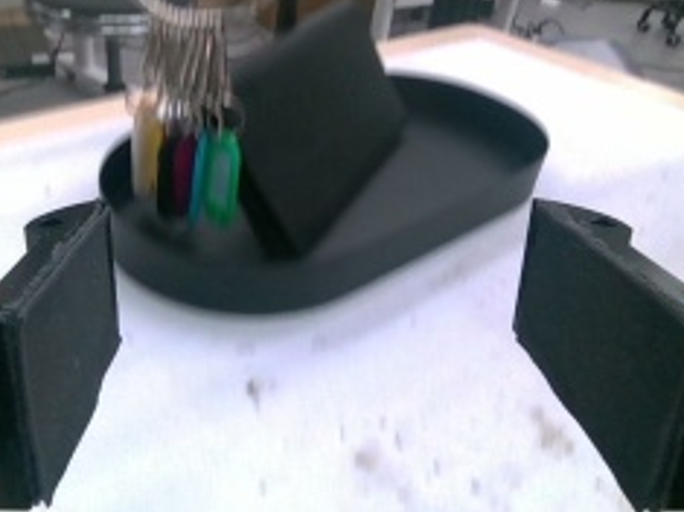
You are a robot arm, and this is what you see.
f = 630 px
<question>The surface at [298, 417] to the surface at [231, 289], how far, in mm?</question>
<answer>63 mm.</answer>
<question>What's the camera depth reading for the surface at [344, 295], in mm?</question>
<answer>301 mm.</answer>
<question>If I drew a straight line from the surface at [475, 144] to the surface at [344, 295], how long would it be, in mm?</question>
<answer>207 mm.</answer>
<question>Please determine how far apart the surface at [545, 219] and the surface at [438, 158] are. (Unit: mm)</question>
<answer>339 mm.</answer>
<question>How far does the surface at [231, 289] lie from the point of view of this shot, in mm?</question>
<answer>270 mm.</answer>
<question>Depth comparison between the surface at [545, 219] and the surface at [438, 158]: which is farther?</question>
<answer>The surface at [438, 158].</answer>
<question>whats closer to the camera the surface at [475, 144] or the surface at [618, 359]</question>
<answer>The surface at [618, 359].</answer>
